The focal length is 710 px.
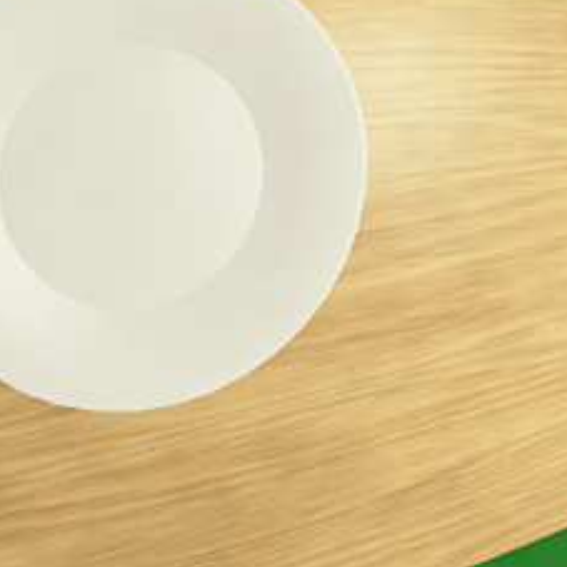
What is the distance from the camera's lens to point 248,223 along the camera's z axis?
37.0 cm

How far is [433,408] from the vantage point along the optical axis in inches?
17.81

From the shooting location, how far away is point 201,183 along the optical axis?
0.355 meters

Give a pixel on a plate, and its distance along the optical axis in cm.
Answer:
[128,176], 34.3 cm

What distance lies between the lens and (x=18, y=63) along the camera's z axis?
0.304 m

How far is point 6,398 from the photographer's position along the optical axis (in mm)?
361

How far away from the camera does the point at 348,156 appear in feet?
1.172

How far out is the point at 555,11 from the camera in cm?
38.4
